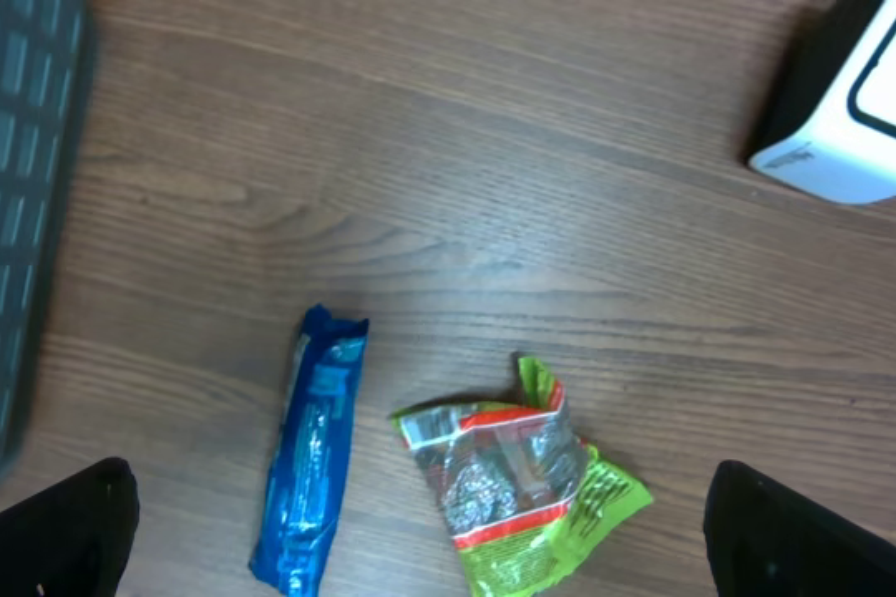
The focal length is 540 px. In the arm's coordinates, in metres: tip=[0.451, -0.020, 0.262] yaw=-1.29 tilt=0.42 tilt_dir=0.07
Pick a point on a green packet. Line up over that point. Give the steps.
Green packet: pixel (535, 498)
Spot straight below the gripper: (374, 329)
Error right in the picture ≈ 0.097 m
Error up in the picture ≈ -0.100 m
Picture right, in the arm's axes = (cos(yaw), sin(yaw)) = (cos(-1.29), sin(-1.29)) = (0.277, -0.961)
Picture up, in the arm's axes = (-sin(yaw), cos(yaw)) = (0.961, 0.277)
Move = error right · picture right + error up · picture up = 0.097 · (0.277, -0.961) + (-0.100) · (0.961, 0.277) = (-0.069, -0.121) m
New position = tip + move = (0.451, -0.020) + (-0.069, -0.121) = (0.382, -0.141) m
Length of the move = √((-0.069)² + (-0.121)²) = 0.139 m
Lined up before moving (within 0.02 m)? 0.139 ≥ 0.02, so no
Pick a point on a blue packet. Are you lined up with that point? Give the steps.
Blue packet: pixel (309, 465)
Spot straight below the gripper: (374, 329)
Error right in the picture ≈ -0.040 m
Error up in the picture ≈ -0.078 m
Picture right, in the arm's axes = (cos(yaw), sin(yaw)) = (cos(-1.29), sin(-1.29)) = (0.277, -0.961)
Picture up, in the arm's axes = (-sin(yaw), cos(yaw)) = (0.961, 0.277)
Move = error right · picture right + error up · picture up = -0.040 · (0.277, -0.961) + (-0.078) · (0.961, 0.277) = (-0.086, 0.017) m
New position = tip + move = (0.451, -0.020) + (-0.086, 0.017) = (0.365, -0.003) m
Length of the move = √((-0.086)² + 0.017²) = 0.088 m
Lined up (within 0.02 m)? 0.088 ≥ 0.02, so no
